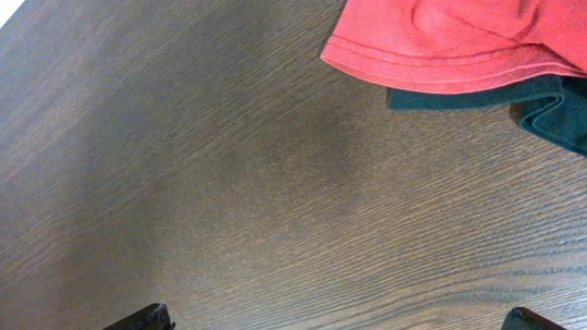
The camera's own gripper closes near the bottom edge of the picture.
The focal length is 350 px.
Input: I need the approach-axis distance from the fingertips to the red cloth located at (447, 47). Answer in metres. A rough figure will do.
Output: 0.15 metres
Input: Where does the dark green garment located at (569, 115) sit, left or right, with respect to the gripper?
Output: right
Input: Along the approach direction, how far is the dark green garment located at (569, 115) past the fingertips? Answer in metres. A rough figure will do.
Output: 0.12 metres
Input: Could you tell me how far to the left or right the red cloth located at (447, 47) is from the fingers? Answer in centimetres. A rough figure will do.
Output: 6 centimetres to the right
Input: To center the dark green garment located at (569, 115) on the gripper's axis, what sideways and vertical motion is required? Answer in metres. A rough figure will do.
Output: 0.12 metres to the right and 0.03 metres up
